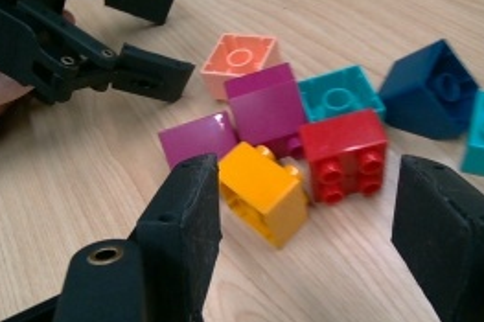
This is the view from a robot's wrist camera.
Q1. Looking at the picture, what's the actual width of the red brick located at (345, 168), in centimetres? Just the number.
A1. 3.0

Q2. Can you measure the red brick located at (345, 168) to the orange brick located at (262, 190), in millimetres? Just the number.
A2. 35

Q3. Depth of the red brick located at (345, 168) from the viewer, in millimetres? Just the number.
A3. 158

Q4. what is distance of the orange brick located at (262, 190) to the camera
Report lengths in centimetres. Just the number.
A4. 14.8

